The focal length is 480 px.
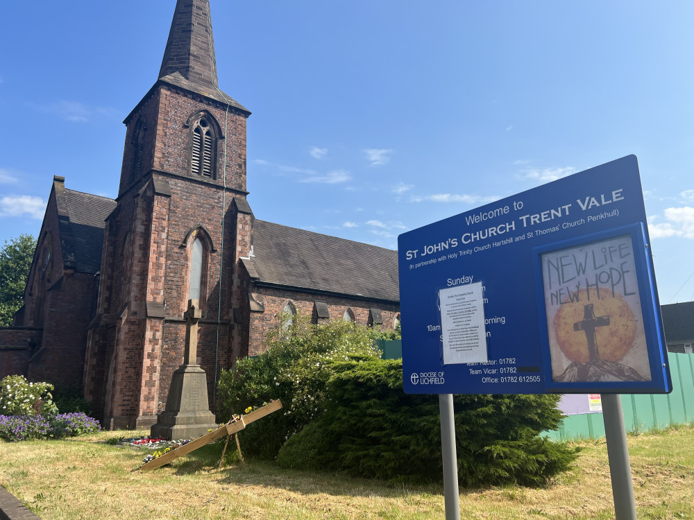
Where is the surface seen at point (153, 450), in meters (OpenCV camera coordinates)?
(-4.63, 4.56, 11.40)

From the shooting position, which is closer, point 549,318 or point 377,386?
point 549,318

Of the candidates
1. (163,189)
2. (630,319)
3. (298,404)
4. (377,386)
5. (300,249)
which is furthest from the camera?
(300,249)

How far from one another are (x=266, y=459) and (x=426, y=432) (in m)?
4.29

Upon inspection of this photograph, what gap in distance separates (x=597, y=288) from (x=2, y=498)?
7.74 meters

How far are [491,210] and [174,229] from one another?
19339 mm

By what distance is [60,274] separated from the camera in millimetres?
23719

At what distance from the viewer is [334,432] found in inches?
334

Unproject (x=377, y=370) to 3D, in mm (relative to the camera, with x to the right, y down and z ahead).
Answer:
(510, 1870, 8047)

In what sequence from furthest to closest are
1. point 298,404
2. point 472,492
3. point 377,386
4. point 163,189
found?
point 163,189 → point 298,404 → point 377,386 → point 472,492

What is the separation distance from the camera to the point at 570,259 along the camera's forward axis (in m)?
3.22

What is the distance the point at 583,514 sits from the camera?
5.35 meters

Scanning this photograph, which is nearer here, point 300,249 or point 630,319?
point 630,319

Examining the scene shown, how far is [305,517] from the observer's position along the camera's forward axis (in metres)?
5.36

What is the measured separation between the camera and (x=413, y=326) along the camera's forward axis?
13.9 feet

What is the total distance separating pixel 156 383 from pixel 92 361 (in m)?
4.04

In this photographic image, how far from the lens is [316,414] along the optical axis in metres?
9.84

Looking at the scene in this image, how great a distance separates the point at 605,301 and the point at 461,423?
453 centimetres

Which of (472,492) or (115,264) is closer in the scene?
(472,492)

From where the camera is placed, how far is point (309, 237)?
3002 cm

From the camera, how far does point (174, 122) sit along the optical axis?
22203 millimetres

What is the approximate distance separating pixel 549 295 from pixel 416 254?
1.34 metres

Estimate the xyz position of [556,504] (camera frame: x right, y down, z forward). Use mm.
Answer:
(2595, 3034, 5906)
